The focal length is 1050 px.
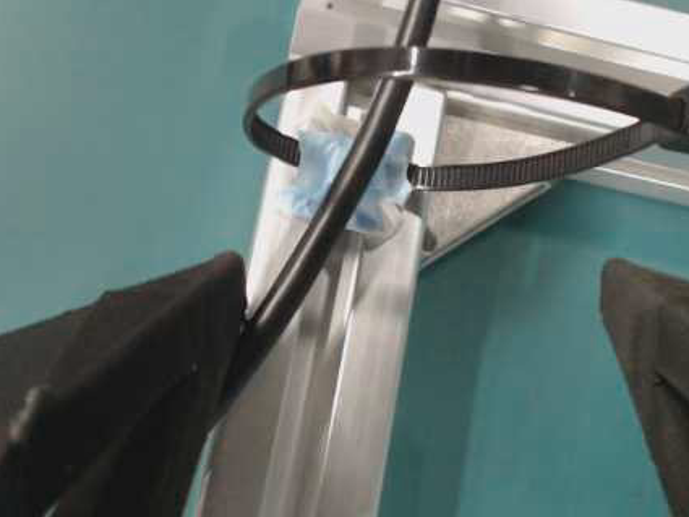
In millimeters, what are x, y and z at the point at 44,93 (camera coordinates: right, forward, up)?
(-60, 215, 33)

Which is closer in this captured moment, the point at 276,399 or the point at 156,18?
the point at 276,399

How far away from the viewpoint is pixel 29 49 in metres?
0.217

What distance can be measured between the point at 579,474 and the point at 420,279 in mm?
50

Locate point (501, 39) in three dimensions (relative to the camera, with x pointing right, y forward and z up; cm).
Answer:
(3.1, 20.9, 4.4)

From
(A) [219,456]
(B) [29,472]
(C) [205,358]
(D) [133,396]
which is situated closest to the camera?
(B) [29,472]

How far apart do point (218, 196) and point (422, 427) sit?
6.1cm

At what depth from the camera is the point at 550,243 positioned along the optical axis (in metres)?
0.218

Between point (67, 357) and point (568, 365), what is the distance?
0.135 metres

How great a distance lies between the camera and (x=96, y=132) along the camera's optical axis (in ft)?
0.702

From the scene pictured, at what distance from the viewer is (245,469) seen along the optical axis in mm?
176

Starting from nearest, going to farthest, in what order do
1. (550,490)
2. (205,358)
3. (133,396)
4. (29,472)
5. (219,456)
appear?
(29,472)
(133,396)
(205,358)
(219,456)
(550,490)

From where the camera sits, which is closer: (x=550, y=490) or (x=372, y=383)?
(x=372, y=383)

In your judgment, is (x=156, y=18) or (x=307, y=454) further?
(x=156, y=18)

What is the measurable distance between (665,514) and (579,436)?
22 mm

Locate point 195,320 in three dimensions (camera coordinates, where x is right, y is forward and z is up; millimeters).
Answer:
(-18, 128, -7)

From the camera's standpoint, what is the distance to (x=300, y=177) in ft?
0.592

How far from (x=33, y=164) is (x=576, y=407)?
11.8 cm

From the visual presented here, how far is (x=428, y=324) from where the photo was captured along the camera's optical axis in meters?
0.211

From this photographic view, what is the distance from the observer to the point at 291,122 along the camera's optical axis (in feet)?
0.619

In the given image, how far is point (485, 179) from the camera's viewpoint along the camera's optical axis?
0.178 metres

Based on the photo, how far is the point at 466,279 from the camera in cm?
21.4
